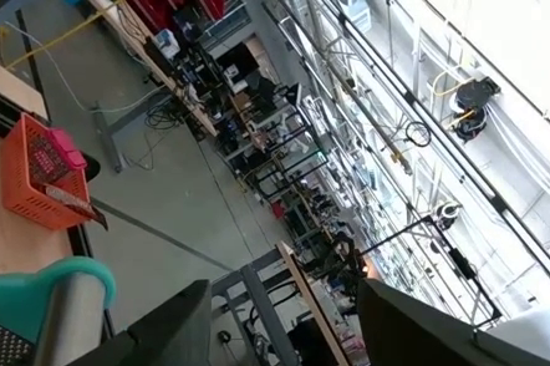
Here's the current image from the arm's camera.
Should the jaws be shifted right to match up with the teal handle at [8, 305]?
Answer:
No.
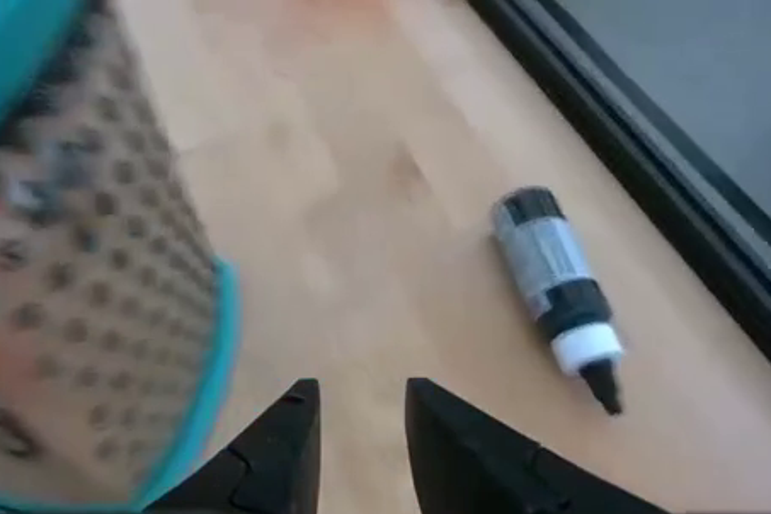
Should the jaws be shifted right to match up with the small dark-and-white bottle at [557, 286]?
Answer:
Yes.
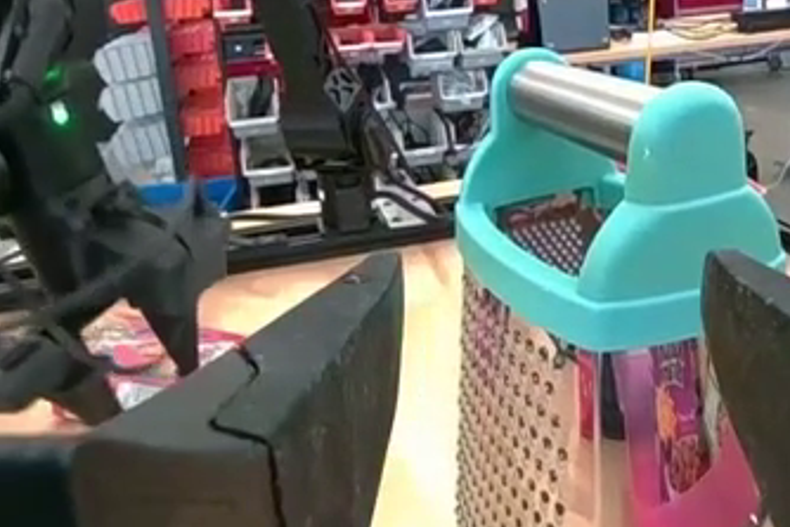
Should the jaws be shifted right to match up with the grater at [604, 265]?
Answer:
Yes.
